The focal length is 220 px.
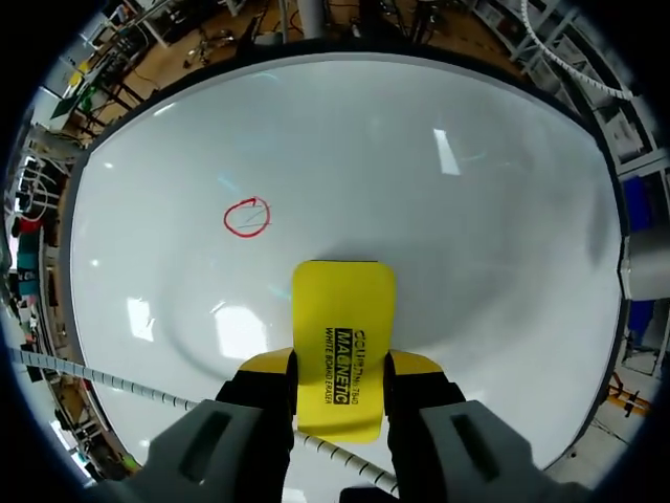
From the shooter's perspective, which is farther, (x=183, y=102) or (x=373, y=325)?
(x=183, y=102)

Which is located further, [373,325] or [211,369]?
[211,369]

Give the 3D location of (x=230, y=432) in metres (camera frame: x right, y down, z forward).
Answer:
(-0.030, 0.047, 0.040)

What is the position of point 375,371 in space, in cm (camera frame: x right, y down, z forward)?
(1.6, 5.3, 9.2)

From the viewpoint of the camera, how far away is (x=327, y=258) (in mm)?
130

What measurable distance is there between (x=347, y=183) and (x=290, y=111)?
2.94 inches

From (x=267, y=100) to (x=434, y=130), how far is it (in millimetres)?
131

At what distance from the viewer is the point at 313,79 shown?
13.6 centimetres

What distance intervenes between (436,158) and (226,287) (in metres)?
0.165

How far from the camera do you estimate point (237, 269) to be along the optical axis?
0.431 ft

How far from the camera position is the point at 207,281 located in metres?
0.132

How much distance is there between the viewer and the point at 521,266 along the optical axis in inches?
4.90

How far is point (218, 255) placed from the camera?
13.2cm

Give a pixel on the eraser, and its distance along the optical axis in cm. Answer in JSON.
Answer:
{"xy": [343, 335], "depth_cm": 9.3}

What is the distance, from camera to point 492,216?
127 millimetres

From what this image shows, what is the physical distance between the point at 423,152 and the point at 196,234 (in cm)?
16.9

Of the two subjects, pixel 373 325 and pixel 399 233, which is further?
pixel 399 233

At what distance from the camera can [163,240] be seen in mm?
135
